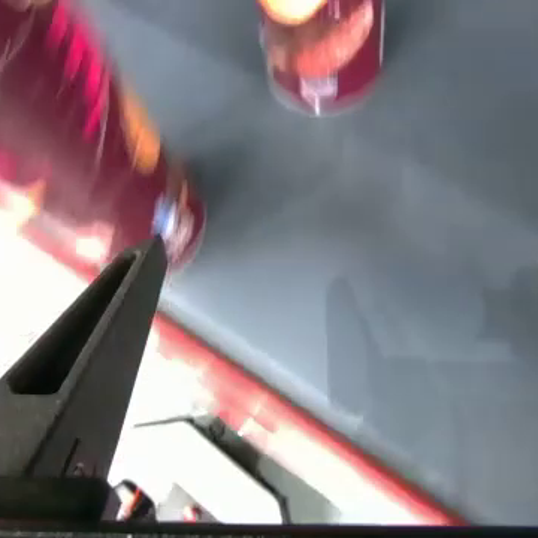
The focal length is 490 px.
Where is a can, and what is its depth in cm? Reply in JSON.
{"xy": [323, 35], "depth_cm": 22.9}
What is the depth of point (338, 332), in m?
0.237
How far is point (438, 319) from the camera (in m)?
0.235
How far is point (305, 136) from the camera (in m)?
0.273
